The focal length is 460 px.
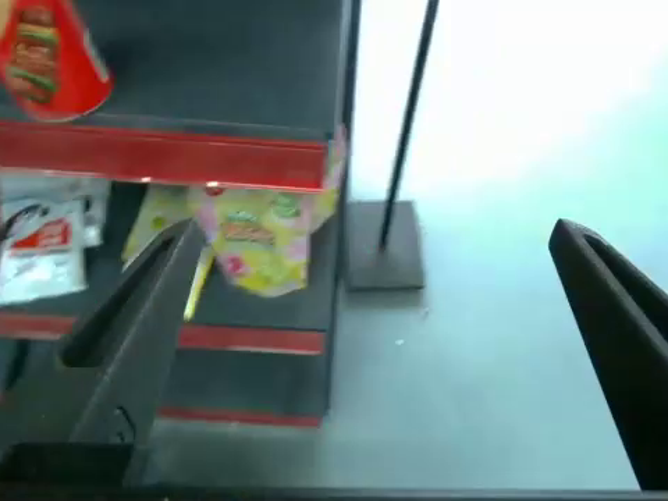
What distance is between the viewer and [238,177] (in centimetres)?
34.1

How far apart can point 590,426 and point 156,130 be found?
1207mm

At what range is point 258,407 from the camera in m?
1.02

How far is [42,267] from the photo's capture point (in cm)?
70.5

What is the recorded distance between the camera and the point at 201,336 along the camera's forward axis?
0.71 m

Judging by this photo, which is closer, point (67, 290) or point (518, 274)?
point (67, 290)

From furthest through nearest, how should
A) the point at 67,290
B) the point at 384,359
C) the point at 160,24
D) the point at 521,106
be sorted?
1. the point at 521,106
2. the point at 384,359
3. the point at 67,290
4. the point at 160,24

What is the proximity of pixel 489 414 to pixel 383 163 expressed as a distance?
2.571ft

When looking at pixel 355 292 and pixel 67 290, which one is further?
pixel 355 292

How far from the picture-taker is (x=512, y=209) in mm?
1375

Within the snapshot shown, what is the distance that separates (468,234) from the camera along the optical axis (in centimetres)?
133.7

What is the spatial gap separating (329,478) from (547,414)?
557mm

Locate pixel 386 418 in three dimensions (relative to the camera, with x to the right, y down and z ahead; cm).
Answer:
(12.8, 41.1, 111.6)

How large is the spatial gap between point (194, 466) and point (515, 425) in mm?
772

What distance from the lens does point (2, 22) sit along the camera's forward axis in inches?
9.88

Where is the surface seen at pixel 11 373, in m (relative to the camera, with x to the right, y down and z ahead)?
(-0.740, 0.283, 1.057)

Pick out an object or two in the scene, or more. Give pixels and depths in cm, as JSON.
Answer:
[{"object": "red can", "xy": [34, 49], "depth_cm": 27.1}]

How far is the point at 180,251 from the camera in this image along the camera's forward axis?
107mm
